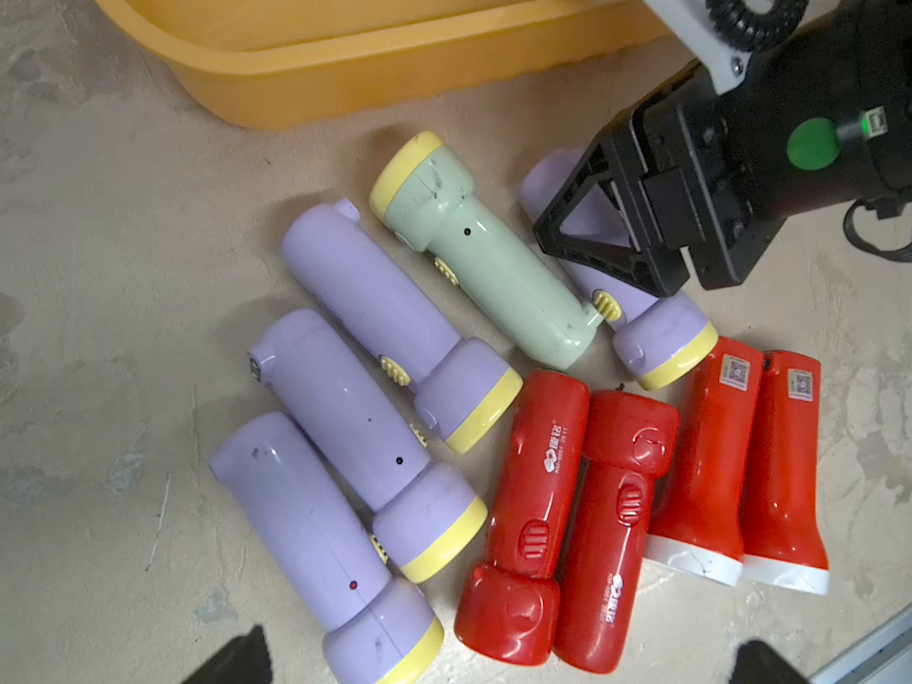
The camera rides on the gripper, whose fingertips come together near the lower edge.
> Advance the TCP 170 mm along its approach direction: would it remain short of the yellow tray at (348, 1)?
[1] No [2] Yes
2
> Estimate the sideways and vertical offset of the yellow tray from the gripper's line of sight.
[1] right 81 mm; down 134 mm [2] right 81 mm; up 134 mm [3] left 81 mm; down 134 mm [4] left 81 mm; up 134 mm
4
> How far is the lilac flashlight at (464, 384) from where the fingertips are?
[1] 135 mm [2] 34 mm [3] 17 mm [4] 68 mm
1
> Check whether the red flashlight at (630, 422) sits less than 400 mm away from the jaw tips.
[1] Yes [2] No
1
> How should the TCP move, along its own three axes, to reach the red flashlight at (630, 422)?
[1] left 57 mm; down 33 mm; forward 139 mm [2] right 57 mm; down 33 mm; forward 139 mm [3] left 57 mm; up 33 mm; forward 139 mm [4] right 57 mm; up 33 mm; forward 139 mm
2
